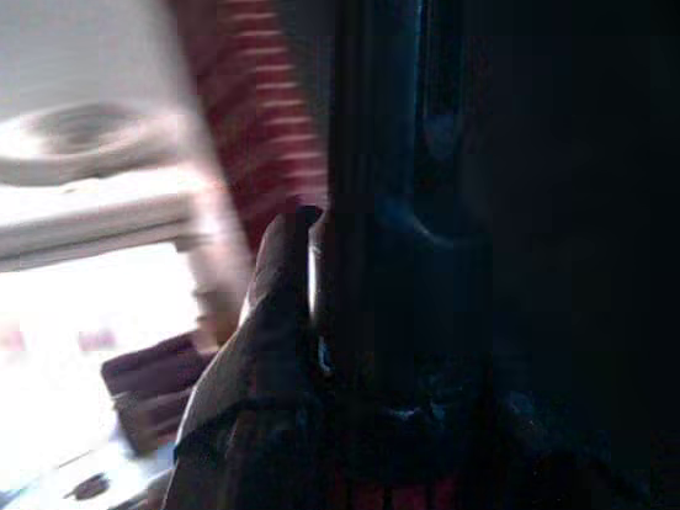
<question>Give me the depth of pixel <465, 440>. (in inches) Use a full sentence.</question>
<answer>From the viewpoint of this photo, pixel <465, 440> is 2.5 in away.</answer>
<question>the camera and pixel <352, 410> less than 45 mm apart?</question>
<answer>Nope</answer>
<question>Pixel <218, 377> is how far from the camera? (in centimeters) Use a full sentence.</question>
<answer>Pixel <218, 377> sits 6.0 cm from the camera.</answer>
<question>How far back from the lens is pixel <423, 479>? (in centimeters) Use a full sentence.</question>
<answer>The distance between the lens and pixel <423, 479> is 6.4 cm.</answer>
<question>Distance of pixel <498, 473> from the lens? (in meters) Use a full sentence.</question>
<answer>From where the picture was taken, pixel <498, 473> is about 0.061 m away.</answer>
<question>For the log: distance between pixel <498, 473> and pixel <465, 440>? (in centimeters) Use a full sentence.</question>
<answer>Taking depth into account, pixel <498, 473> and pixel <465, 440> are 0.5 cm apart.</answer>
